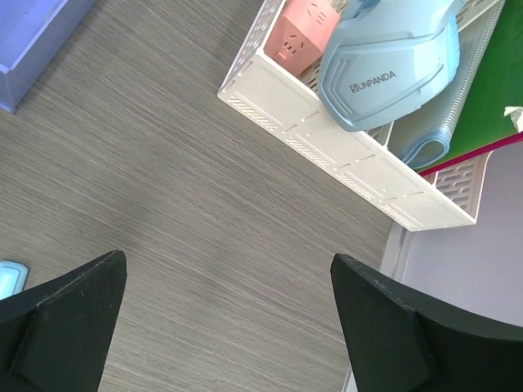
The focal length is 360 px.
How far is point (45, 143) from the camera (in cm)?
30.4
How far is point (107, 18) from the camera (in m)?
0.342
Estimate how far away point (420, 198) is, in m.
0.412
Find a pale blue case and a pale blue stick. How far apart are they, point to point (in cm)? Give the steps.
Pale blue case: at (391, 63), depth ≈ 25.0 cm
Pale blue stick: at (4, 279), depth ≈ 26.4 cm
Gap in the image plane ≈ 32.4 cm
Depth gap = 26.4 - 25.0 = 1.4 cm
Distance = √(gap in the image plane² + depth gap²) = √(32.4² + 1.4²) = 32.4 cm
